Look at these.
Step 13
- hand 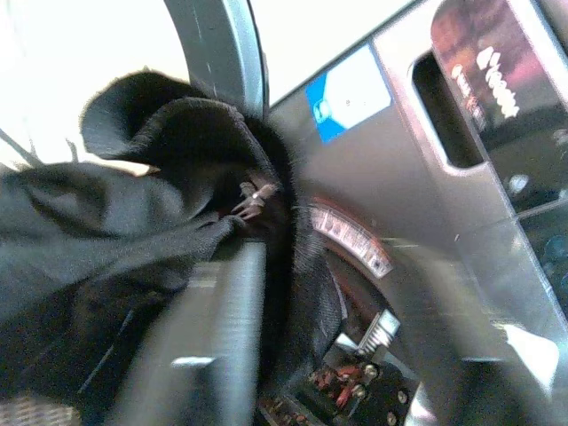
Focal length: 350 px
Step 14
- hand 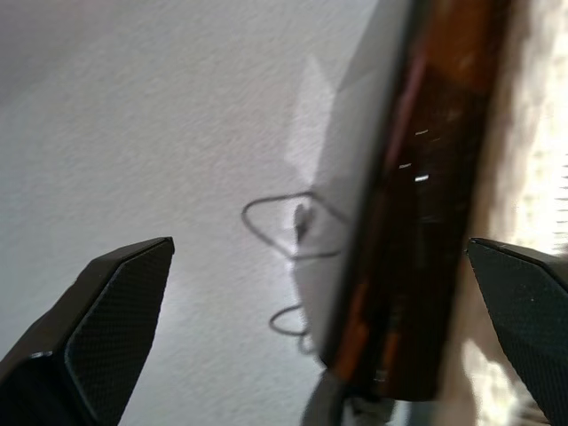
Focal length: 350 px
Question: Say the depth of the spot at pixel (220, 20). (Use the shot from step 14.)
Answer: It's 19.9 inches away.

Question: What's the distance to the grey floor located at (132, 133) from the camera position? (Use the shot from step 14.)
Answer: Approximately 20.7 inches.

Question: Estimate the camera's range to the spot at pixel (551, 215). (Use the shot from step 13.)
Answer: Roughly 8.5 inches.

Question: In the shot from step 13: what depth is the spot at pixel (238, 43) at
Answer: Approximately 9.3 inches.

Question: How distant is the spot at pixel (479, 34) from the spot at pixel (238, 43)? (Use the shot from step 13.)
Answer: 6.6 inches or so.

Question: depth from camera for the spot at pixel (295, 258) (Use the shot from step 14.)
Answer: About 20.0 inches from the camera.

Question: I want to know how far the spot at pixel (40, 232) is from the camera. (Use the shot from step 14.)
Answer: Somewhere near 21.5 inches.

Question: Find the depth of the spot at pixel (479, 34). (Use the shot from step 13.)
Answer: Somewhere near 9.4 inches.

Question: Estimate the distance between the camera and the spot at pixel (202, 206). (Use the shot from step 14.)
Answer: Approximately 19.9 inches.

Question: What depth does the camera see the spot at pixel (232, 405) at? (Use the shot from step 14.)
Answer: That's 20.2 inches.

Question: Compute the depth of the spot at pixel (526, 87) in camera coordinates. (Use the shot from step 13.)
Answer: 8.8 inches, roughly.

